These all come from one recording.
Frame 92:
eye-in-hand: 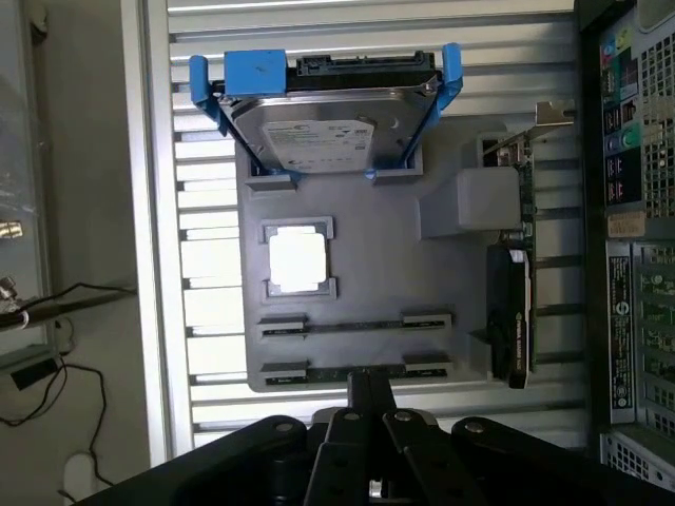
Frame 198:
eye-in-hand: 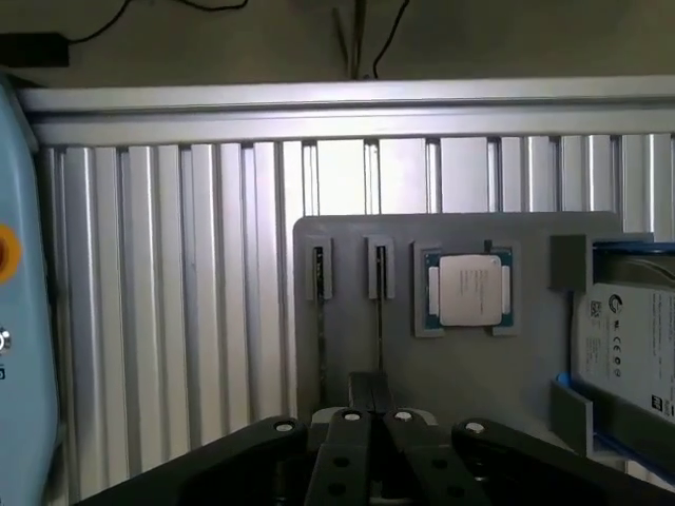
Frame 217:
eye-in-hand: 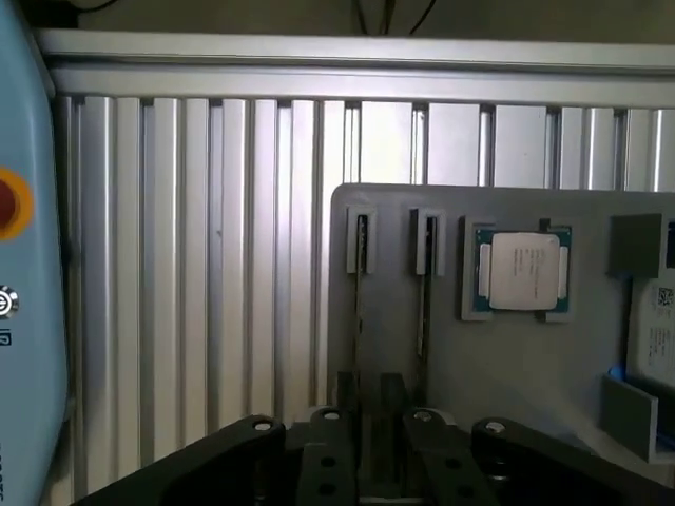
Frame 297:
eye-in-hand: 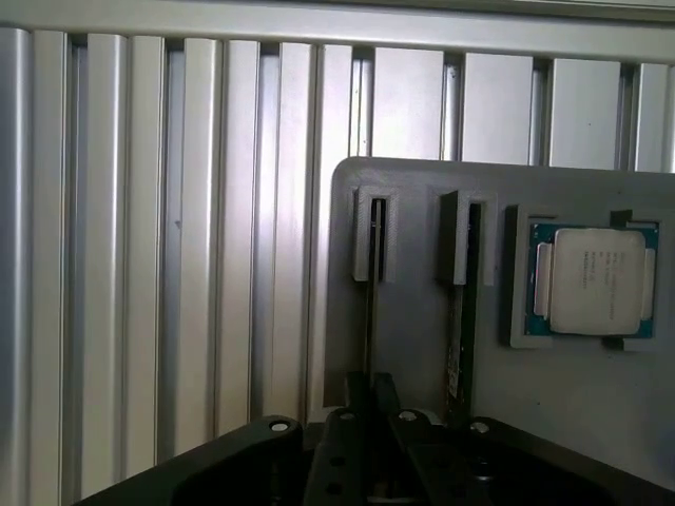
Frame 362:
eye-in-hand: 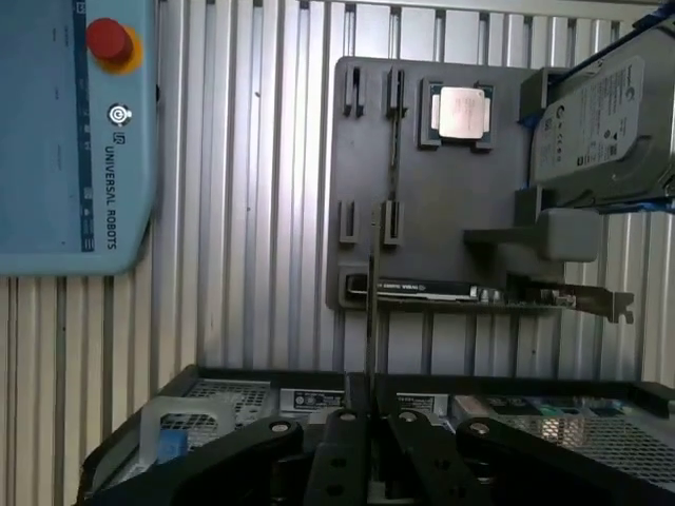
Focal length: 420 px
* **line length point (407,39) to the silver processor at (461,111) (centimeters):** 8
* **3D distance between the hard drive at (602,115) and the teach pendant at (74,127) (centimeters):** 38
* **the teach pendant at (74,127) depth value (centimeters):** 32
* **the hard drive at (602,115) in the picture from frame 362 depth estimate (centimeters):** 27
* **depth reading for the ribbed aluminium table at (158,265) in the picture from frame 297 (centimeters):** 18
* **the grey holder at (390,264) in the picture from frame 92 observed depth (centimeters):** 33
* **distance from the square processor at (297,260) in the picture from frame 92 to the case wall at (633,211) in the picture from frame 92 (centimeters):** 24
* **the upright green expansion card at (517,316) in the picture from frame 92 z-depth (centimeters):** 26
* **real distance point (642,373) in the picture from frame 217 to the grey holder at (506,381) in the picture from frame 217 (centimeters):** 7
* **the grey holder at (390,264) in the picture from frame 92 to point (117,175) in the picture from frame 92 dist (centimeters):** 110
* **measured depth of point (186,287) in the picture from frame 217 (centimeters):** 25
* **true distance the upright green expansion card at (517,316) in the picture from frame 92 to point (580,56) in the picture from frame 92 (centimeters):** 21
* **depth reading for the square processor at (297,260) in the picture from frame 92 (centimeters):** 32
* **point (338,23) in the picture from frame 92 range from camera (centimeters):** 34
